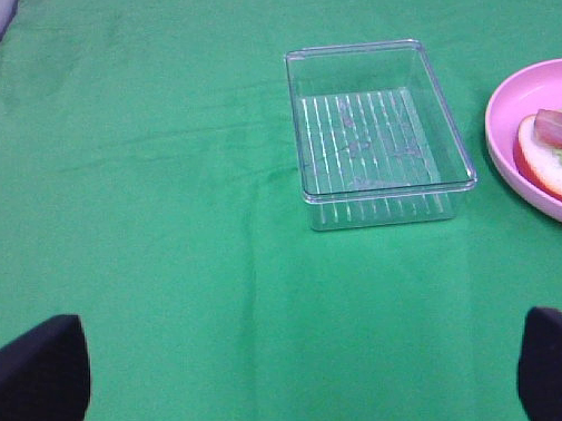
Input: Estimate the left/right move needed to align the gripper with the empty tray @ <377, 129>. I need it in m. Round it. Positive means right.
Output: 0.08
Input: Still short of the empty tray @ <377, 129> after the jaws advance 0.2 meters straight ahead? Write 1 for yes and 0 for no.
Output: 1
